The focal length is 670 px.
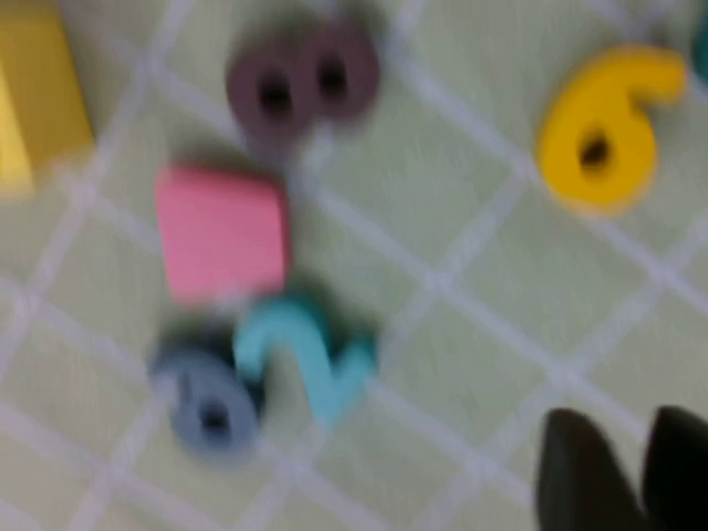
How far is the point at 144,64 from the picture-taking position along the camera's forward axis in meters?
0.19

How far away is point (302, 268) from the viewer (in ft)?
0.68

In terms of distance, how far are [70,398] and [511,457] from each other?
0.15 metres

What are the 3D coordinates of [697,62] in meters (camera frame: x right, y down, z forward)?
(0.091, -0.055, 0.174)

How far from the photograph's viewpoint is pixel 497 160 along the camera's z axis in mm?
192

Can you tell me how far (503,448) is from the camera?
22.6 cm

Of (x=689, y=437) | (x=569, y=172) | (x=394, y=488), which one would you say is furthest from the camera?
(x=394, y=488)

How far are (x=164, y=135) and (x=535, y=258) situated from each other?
0.381 ft

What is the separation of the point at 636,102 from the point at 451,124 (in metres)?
0.05

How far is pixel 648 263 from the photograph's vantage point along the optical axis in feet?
0.66

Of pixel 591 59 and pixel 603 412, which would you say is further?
pixel 603 412

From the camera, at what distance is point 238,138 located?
0.20 m

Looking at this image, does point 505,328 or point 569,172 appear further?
point 505,328

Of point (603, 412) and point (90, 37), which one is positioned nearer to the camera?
point (90, 37)

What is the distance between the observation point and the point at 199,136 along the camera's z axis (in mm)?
195

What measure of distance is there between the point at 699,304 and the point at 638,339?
0.80 inches

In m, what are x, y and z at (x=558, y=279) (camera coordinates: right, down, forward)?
(0.065, 0.002, 0.204)

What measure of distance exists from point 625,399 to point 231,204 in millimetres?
139

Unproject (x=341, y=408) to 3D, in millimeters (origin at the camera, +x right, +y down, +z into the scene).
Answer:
(-1, 42, 208)

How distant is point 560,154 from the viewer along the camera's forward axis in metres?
0.18

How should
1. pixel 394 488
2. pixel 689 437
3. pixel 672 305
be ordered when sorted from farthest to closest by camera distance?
pixel 394 488 > pixel 672 305 > pixel 689 437

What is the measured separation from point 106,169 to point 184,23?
1.93 inches

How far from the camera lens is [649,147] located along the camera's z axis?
0.572ft
